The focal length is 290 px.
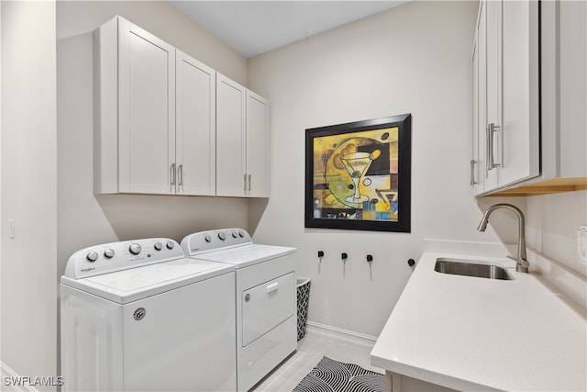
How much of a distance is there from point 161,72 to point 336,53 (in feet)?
4.88

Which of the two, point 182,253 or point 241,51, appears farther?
point 241,51

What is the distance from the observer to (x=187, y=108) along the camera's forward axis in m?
2.06

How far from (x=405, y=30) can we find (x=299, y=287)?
7.52 feet

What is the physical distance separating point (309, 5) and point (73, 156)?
198 centimetres

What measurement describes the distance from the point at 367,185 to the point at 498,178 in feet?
4.50

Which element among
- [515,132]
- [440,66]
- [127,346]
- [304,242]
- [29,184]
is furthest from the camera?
[304,242]

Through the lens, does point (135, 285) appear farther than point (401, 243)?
No

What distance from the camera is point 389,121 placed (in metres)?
2.30

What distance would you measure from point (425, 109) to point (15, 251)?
301 centimetres

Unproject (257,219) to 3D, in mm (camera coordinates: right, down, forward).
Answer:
(-377, 248, 2992)

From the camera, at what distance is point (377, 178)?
2344mm

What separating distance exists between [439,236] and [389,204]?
43 cm

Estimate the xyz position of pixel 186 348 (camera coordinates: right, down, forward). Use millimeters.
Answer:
(-537, 765, 1446)

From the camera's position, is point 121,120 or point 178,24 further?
point 178,24

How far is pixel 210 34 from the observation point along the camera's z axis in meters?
2.64

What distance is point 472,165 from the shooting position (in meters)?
1.81

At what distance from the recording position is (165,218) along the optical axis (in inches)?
87.2

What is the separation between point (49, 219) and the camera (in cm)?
159

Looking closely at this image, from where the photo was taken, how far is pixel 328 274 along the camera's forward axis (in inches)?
101

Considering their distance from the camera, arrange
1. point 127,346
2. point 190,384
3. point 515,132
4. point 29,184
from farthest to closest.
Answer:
point 29,184 → point 190,384 → point 127,346 → point 515,132

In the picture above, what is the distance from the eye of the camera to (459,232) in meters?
2.07

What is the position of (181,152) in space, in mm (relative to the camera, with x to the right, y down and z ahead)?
(-785, -301, 2012)
